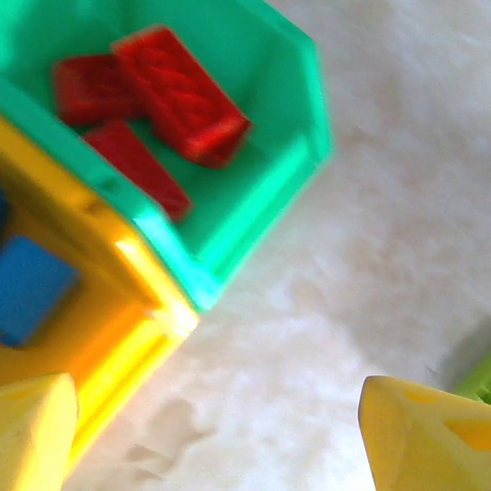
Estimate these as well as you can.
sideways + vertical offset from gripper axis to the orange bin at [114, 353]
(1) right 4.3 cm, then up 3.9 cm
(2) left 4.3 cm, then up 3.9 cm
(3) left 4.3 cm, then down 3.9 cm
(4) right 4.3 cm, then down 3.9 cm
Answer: (3)
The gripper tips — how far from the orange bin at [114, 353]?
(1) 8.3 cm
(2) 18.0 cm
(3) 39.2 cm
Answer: (1)
